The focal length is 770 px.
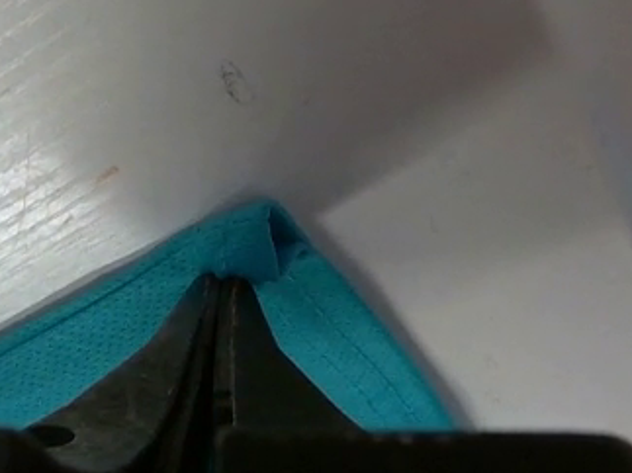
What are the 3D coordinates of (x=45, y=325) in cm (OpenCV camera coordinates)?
(-5.4, 1.8, 15.1)

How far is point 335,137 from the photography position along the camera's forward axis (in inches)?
5.37

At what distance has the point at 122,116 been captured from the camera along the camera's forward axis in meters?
0.13

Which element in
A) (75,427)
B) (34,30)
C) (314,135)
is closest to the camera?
(75,427)

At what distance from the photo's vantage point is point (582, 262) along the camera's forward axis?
6.54 inches

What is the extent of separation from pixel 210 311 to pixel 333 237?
0.04 metres

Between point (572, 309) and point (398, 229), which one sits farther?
point (572, 309)

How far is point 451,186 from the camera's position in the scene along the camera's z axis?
148 mm

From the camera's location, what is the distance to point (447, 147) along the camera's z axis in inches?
5.59

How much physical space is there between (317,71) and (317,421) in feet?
0.22

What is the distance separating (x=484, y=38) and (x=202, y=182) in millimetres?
54

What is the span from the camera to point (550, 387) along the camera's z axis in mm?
191

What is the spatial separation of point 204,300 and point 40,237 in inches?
1.50

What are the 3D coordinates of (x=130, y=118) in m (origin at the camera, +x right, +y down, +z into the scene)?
(-0.032, -0.020, 0.127)

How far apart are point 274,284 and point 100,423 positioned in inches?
3.08

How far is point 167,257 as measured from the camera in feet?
0.48

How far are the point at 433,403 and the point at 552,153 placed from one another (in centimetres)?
6.8

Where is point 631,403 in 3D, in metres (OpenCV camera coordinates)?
(0.078, 0.041, 0.201)

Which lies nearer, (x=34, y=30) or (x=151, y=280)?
(x=34, y=30)

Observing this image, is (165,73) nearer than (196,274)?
Yes

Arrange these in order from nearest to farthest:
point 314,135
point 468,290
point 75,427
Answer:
point 75,427
point 314,135
point 468,290

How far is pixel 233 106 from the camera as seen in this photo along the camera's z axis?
0.13 meters

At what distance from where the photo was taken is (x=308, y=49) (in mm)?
125
